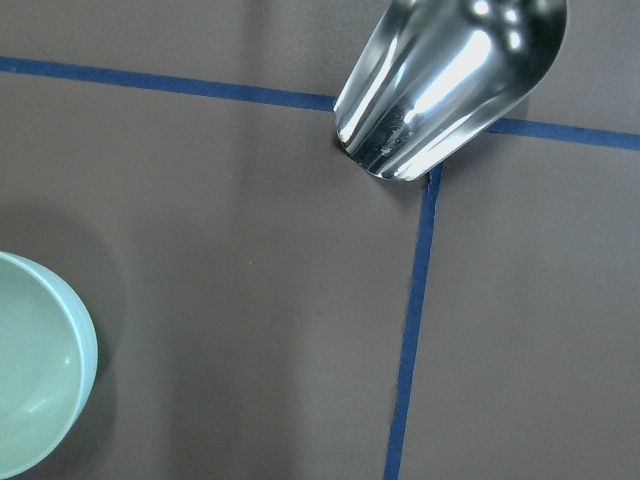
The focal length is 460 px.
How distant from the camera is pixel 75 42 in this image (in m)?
0.31

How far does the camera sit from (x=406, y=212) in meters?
0.31

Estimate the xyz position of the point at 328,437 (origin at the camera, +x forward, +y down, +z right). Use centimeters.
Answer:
(31.6, 13.6, 0.5)

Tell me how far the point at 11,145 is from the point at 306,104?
0.664ft

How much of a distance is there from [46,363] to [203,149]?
17.9 cm

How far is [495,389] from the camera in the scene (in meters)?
0.31

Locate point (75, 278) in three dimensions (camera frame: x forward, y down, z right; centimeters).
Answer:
(31.7, 2.7, -16.9)

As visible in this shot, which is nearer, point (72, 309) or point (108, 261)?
point (72, 309)

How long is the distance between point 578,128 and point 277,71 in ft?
0.66

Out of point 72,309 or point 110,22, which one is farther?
point 110,22

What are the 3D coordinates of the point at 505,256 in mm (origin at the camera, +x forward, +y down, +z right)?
(306, 12, 122)

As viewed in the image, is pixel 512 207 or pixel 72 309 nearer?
pixel 72 309

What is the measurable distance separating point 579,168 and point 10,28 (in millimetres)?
391

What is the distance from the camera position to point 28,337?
1.022 ft

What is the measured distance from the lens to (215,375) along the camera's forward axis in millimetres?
316

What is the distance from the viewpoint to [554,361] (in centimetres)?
30.9

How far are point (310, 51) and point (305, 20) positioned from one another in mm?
20

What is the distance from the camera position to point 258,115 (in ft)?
1.01

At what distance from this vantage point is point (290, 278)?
0.31 m

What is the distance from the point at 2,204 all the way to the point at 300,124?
0.693 ft

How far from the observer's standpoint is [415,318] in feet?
1.02
